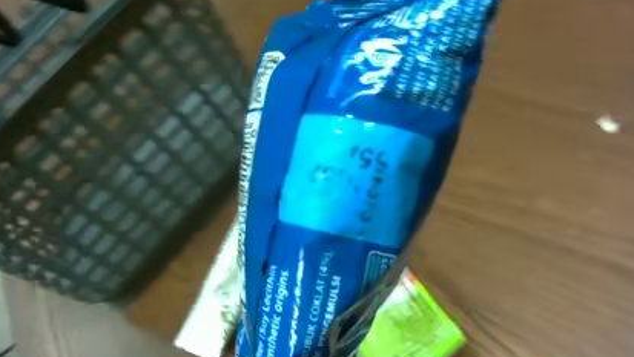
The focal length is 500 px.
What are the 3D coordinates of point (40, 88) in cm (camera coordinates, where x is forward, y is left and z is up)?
(43.7, 25.1, 8.2)

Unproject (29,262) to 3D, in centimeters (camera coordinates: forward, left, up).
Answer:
(50.1, 30.6, -9.0)

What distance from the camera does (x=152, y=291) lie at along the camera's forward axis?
2.002 feet

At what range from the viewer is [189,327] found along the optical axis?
0.50 meters

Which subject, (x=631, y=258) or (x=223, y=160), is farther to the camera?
(x=223, y=160)

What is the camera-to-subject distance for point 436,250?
45.8 cm

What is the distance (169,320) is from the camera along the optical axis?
0.56m

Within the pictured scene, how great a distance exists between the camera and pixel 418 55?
0.232ft

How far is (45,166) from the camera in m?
0.47

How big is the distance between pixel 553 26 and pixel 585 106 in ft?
0.43

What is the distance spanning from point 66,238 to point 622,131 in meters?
0.54

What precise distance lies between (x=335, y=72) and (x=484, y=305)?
37.8 centimetres

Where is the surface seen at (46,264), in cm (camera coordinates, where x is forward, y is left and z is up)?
(51.3, 29.4, -9.3)

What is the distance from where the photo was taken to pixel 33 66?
0.68 meters

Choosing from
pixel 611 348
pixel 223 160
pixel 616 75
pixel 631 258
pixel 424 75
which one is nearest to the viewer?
pixel 424 75

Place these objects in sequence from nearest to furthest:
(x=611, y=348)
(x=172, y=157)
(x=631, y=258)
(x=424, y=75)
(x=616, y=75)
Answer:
(x=424, y=75) < (x=611, y=348) < (x=631, y=258) < (x=616, y=75) < (x=172, y=157)

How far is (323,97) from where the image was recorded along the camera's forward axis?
0.07 metres

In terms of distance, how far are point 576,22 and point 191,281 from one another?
513 millimetres

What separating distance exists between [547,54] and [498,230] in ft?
0.71

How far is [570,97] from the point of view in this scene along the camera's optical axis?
497mm

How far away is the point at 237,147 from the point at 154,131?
0.11 meters

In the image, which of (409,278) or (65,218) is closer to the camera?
(409,278)
